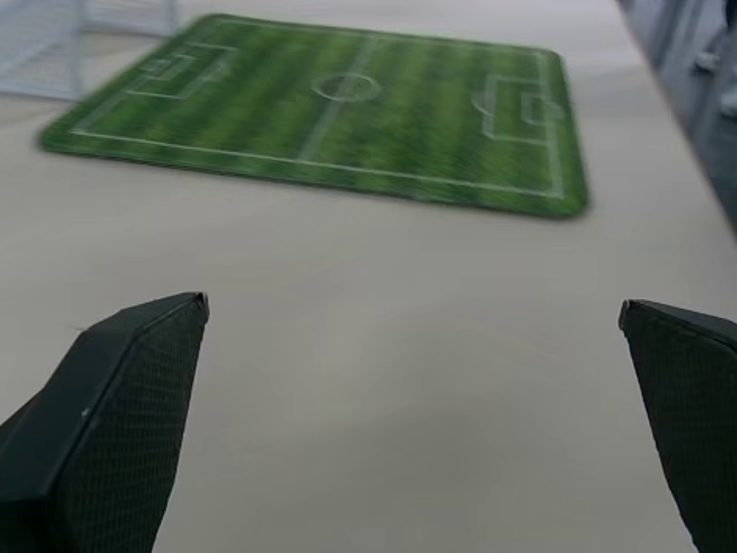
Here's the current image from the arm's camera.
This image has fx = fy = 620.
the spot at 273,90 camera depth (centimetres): 30.5
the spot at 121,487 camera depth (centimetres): 6.8
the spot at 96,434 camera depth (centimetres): 6.3
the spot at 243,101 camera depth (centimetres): 29.4
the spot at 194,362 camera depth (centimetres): 9.8
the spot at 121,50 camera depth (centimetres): 33.8
